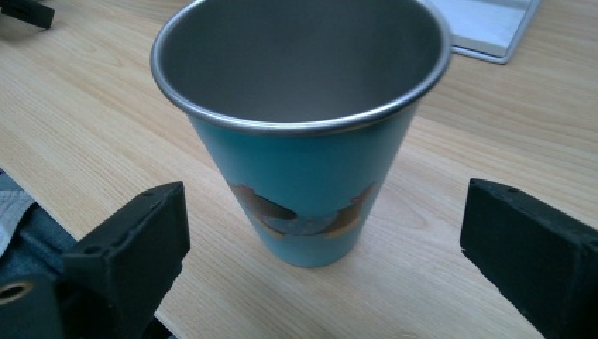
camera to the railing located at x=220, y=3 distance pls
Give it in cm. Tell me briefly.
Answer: I can't find the railing in this picture.
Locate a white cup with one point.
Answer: I can't spot any white cup.
Measure the point at x=292, y=294 to the teal metal cup located at x=303, y=133, straight line. Give it in cm. Answer in a sentence.
Answer: In the real scene, the point at x=292, y=294 and the teal metal cup located at x=303, y=133 are separated by 11.1 cm, point to point.
